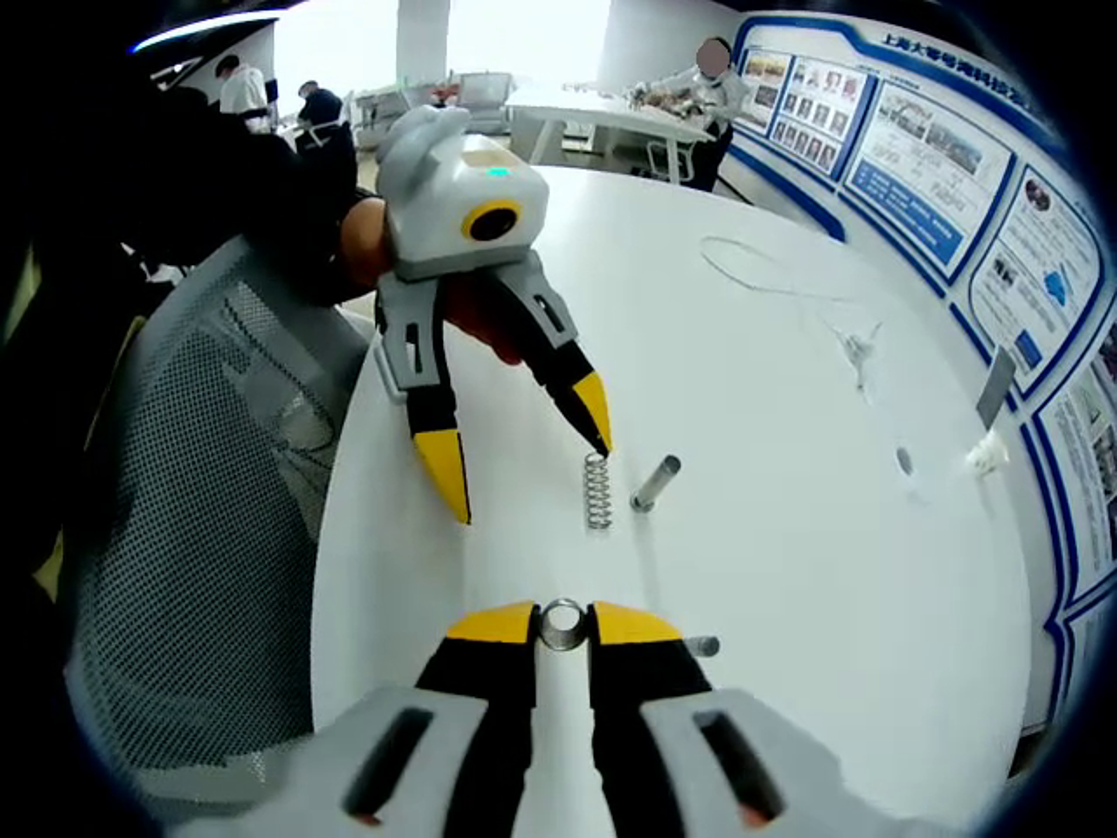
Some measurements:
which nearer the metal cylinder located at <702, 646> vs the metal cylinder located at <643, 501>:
metal cylinder located at <702, 646>
